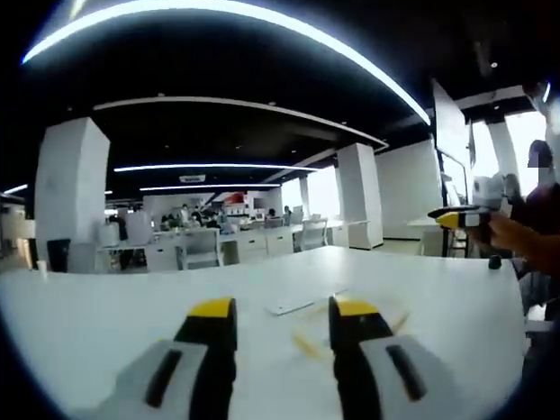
### Camera-wise, the spot at pixel 383,220 or the white power strip at pixel 291,306, which is closer?
(1) the spot at pixel 383,220 (2) the white power strip at pixel 291,306
2

### Say the depth of the spot at pixel 188,273.
(1) 2.41 m (2) 0.80 m (3) 1.39 m (4) 0.46 m
2

### Looking at this photo, what's the depth of the spot at pixel 288,239?
(1) 2.67 m (2) 0.57 m (3) 1.23 m
1

### Distance from camera: which is greater, the spot at pixel 222,230 or the spot at pixel 405,199?
(1) the spot at pixel 405,199 (2) the spot at pixel 222,230
1

